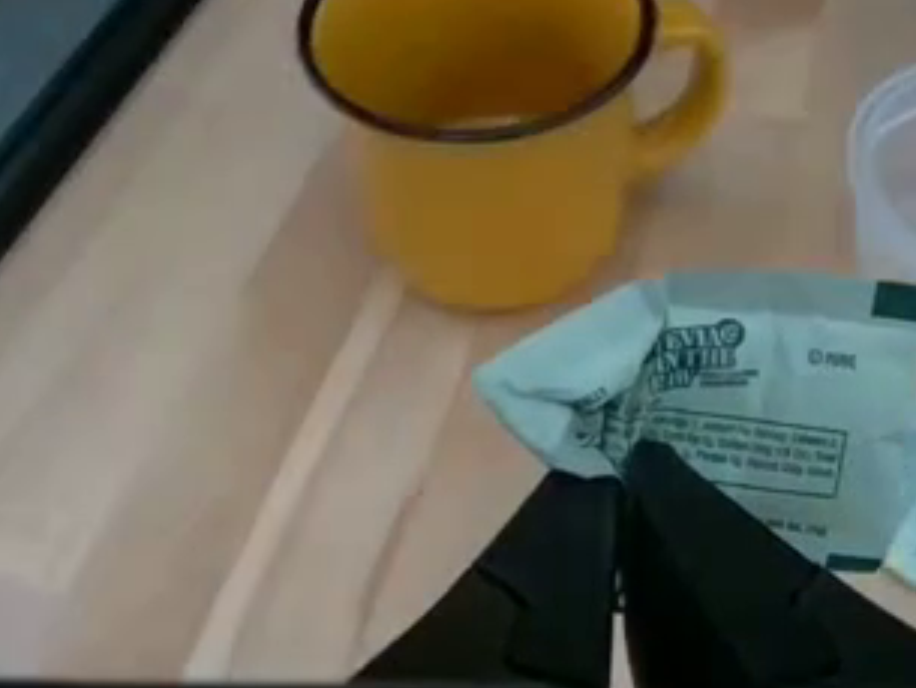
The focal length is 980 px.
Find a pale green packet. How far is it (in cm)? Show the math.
Position in the image: (749, 365)
Endpoints: (480, 389), (898, 428)
Size in pixels = sqrt((898 - 480)^2 + (428 - 389)^2) = 420 px
Real size: about 4.9 cm
Depth = focal length * real size / size in pixels = 980 * 4.9 / 420 = 11.4 cm
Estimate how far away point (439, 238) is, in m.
0.321
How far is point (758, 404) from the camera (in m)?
0.113
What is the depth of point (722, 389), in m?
0.113
